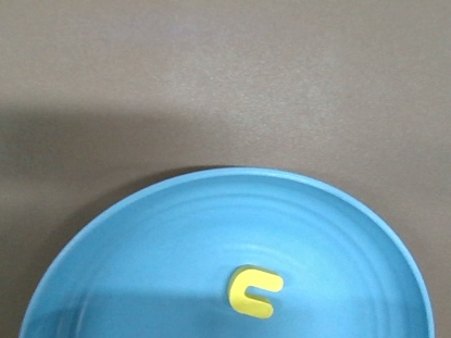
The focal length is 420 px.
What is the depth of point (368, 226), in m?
0.192
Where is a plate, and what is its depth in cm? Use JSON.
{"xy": [109, 292], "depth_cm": 19.7}
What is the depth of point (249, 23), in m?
0.185
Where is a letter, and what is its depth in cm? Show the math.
Position in the image: (238, 290)
Edges: (246, 315), (261, 268)
Span in the image = sqrt((261 - 246)^2 + (315 - 268)^2) = 49 px
Physical span: about 2.4 cm
Depth = focal length * physical span / span in the image = 420 * 2.4 / 49 = 20.6 cm
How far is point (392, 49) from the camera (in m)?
0.196
